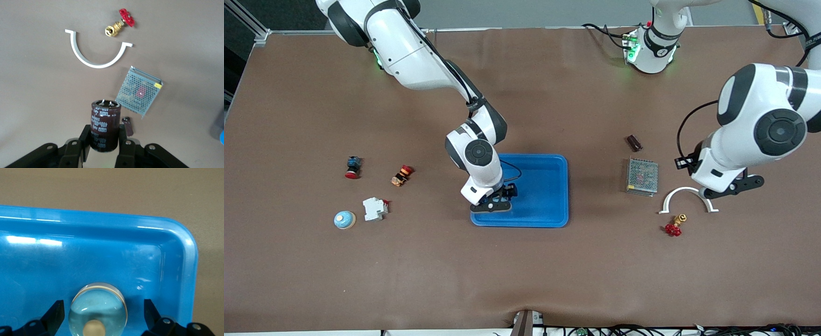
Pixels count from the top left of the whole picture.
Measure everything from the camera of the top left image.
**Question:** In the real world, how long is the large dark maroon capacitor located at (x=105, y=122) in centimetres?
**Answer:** 5 centimetres.

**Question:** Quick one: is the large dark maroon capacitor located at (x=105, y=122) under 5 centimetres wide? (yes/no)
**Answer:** Yes.

